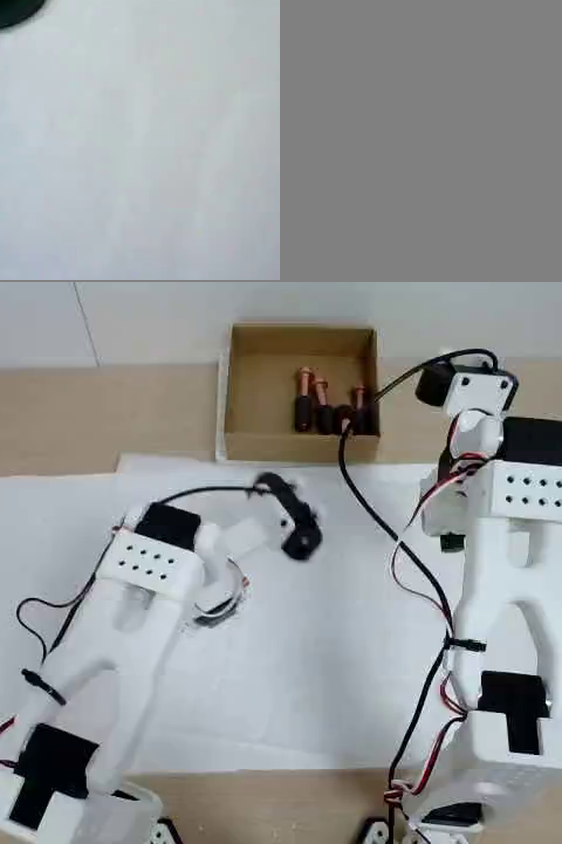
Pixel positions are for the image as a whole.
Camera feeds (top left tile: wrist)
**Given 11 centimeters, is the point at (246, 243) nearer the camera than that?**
No

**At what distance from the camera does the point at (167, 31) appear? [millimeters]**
Around 226 millimeters

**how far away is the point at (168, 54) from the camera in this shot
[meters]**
Around 0.229 meters

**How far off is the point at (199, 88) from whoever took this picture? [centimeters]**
Around 23.2 centimeters

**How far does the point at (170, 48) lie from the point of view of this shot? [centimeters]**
Around 22.8 centimeters

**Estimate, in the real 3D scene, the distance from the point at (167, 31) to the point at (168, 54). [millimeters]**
Around 12 millimeters

